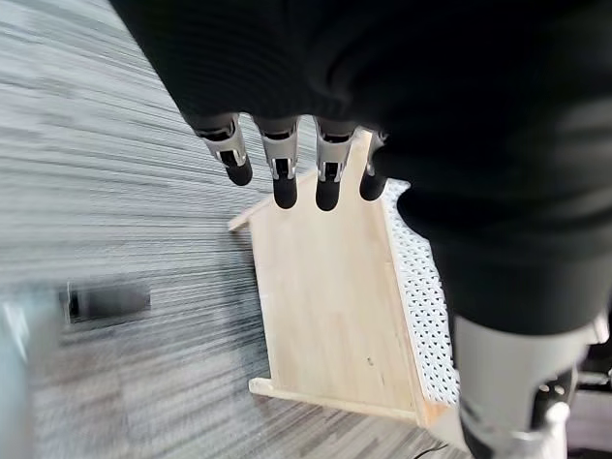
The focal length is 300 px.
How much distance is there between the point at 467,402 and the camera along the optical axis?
92 millimetres

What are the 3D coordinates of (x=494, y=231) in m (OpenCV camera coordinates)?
(0.040, 0.001, 0.063)

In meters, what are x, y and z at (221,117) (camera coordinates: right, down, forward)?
(-0.028, -0.036, 0.103)

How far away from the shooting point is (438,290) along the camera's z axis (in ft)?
1.358

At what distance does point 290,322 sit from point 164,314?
229 millimetres

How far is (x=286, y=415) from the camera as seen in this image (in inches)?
25.98

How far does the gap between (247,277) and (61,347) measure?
33.5 cm

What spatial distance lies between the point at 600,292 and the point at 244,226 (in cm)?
67.0

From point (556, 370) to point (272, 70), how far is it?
10.0 centimetres

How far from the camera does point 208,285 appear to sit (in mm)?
615

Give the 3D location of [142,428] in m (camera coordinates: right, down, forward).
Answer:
(-0.262, 0.320, 0.476)

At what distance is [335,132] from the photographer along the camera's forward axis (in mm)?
140

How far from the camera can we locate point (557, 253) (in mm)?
60

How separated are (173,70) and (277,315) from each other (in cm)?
57.8

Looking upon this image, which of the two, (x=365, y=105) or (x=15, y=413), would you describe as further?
(x=15, y=413)

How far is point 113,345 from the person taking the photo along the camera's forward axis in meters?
0.479

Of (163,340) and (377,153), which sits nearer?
(377,153)

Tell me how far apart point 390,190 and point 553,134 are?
0.422 metres

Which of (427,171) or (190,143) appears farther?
(190,143)

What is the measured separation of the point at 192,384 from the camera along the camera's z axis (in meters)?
0.545

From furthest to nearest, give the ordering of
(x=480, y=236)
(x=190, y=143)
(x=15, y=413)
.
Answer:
(x=190, y=143)
(x=15, y=413)
(x=480, y=236)

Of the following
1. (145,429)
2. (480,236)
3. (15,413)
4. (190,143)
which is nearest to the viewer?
(480,236)

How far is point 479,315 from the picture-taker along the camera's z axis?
0.250 ft
